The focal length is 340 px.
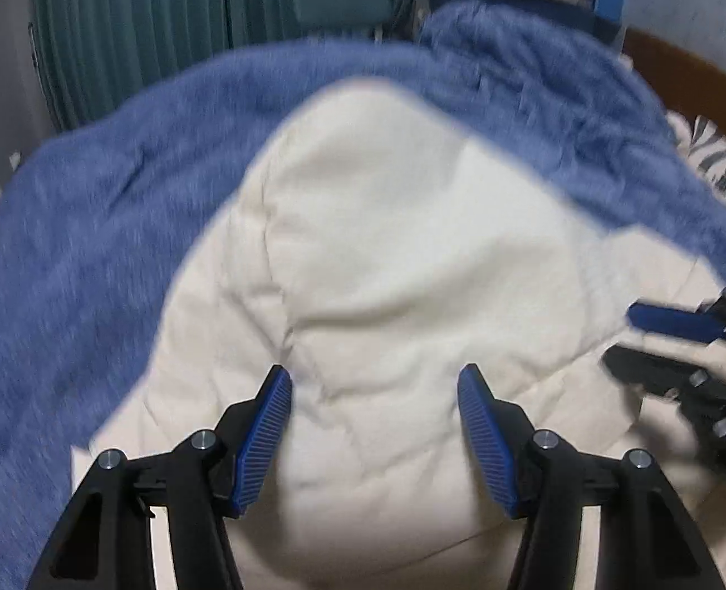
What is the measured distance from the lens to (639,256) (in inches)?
9.24

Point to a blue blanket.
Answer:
[74, 236]

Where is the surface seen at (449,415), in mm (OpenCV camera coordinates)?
(33, 46, 122)

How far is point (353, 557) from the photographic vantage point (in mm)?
102

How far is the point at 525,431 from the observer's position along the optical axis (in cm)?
8.2

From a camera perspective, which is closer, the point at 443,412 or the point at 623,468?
the point at 623,468

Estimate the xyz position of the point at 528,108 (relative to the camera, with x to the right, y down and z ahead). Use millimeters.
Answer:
(289, -328, 487)

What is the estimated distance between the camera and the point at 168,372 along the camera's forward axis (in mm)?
149

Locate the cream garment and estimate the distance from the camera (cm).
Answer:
(391,259), 14.6 cm

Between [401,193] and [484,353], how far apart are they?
3.33 inches

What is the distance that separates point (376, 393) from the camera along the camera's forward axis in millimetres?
127

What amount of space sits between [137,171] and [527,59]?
70.9 centimetres

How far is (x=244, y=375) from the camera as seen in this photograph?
0.463ft

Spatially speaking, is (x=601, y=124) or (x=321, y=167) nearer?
(x=321, y=167)

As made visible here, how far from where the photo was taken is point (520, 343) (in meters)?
0.135

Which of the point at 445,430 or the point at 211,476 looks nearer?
the point at 211,476

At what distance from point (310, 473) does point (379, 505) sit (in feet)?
0.091

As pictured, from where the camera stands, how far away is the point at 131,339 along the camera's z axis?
0.224m
